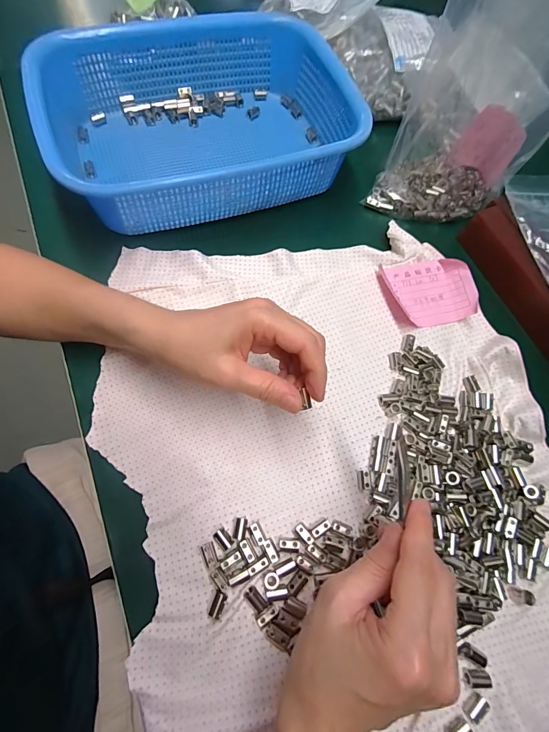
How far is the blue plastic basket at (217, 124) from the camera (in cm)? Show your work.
Edge pixels: (34, 139), (366, 102)
True span: about 32.9 cm
Apparent span = sqrt((366 - 34)^2 + (139 - 102)^2) = 334 px
Focal length: about 350 px
Depth = focal length * true span / apparent span = 350 * 32.9 / 334 = 34.5 cm
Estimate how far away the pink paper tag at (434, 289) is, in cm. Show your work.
Edge pixels: (385, 286), (476, 287)
True span: about 8.7 cm
Apparent span = sqrt((476 - 385)^2 + (287 - 286)^2) = 91 px
Depth = focal length * true span / apparent span = 350 * 8.7 / 91 = 33.5 cm
